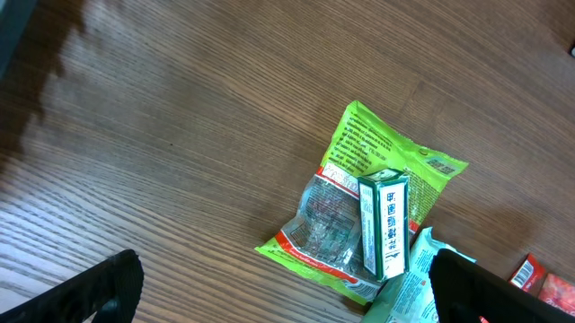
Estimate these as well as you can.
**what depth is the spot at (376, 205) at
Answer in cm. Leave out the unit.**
24.1

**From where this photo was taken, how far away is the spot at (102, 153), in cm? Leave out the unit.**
23.7

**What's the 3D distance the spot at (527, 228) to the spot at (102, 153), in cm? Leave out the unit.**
45.5

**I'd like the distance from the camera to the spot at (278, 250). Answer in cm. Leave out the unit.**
25.5

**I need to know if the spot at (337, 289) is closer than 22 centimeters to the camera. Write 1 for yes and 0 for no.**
0

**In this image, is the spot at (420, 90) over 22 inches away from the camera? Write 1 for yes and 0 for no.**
0

